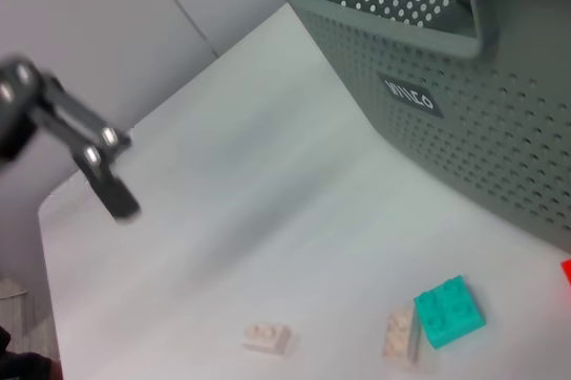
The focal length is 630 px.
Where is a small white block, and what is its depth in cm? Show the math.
Position in the image: (269, 338)
Edge pixels: (264, 352), (269, 324)
Size in pixels = √((269 − 264)² + (352 − 324)²) = 28 px
Actual size ≈ 1.8 cm
Distance = focal length × actual size ÷ size in pixels = 630 × 1.8 ÷ 28 = 40.5 cm
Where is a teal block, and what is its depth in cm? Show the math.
Position in the image: (448, 311)
Edge pixels: (422, 324), (473, 299)
Size in pixels = √((473 − 422)² + (324 − 299)²) = 57 px
Actual size ≈ 3.2 cm
Distance = focal length × actual size ÷ size in pixels = 630 × 3.2 ÷ 57 = 35.4 cm
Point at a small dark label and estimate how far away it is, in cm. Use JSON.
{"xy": [408, 93], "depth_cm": 35.6}
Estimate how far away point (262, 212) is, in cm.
53.5
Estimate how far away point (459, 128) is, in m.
0.331
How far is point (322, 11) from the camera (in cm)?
36.1
